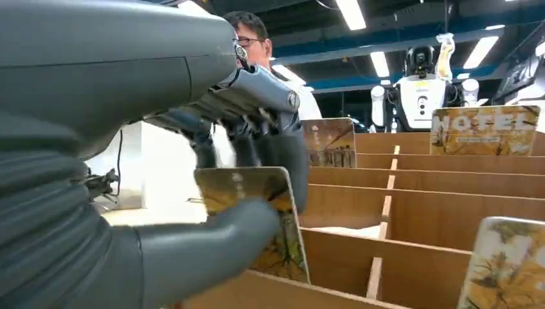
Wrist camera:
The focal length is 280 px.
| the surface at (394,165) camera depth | 20.5cm |
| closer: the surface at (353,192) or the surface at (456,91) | the surface at (353,192) |
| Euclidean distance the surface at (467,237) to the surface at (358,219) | 6.2cm |
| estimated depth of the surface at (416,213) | 17.0cm |
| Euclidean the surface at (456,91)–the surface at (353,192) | 230.5cm |
